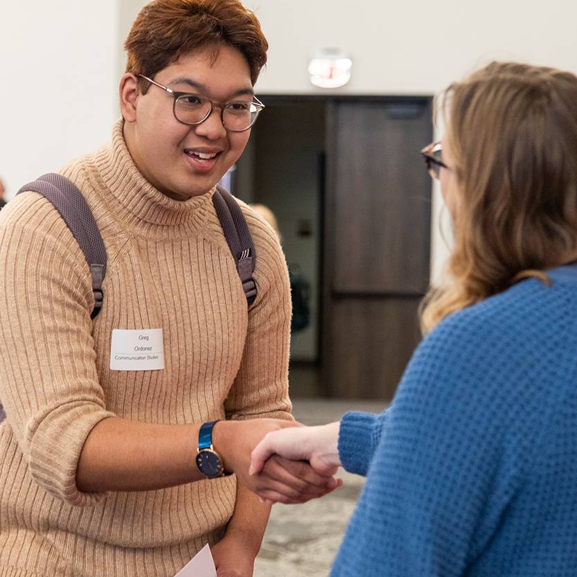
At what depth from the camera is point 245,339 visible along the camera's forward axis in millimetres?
1810

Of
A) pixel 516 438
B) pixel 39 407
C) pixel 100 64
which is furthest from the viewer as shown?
pixel 100 64

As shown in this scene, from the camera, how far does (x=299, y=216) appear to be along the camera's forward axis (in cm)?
1388

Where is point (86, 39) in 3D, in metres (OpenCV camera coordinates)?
(-1.73, -2.14, 8.72)

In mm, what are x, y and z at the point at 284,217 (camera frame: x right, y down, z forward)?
(-57, -975, 13986)

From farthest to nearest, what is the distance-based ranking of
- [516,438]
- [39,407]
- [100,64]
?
1. [100,64]
2. [39,407]
3. [516,438]

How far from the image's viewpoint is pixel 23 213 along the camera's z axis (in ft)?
5.02

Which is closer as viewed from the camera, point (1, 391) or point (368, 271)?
point (1, 391)

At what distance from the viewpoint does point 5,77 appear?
8800mm

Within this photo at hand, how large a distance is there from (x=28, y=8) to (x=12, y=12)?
14cm

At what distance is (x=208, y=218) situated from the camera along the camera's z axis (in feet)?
5.90

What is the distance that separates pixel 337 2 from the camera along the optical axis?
9479 millimetres

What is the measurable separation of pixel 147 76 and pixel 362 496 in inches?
32.6

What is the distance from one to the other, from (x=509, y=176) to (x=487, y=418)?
28 cm

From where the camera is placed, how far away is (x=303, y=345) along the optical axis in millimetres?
14226

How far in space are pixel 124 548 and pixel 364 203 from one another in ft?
26.9

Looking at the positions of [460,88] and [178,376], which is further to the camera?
[178,376]

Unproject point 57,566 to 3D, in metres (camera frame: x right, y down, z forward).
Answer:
(-0.35, 0.43, 1.56)

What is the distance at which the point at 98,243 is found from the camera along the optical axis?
5.23 feet

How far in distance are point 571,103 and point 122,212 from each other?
2.55 ft

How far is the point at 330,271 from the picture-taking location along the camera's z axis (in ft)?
32.0

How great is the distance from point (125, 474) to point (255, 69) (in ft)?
2.38

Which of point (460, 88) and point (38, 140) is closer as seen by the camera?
point (460, 88)
